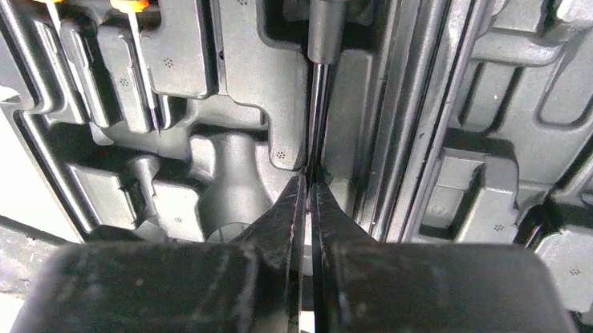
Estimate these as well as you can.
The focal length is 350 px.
Suppose the gripper picks items starting from the bottom of the frame and working up. Which of the stubby screwdriver seen at column 127, row 0 or the long metal shaft seen at column 152, row 100 does it pick second?
the stubby screwdriver

Would the long metal shaft seen at column 152, row 100 get closer to the centre if the camera's view shifted right?
no

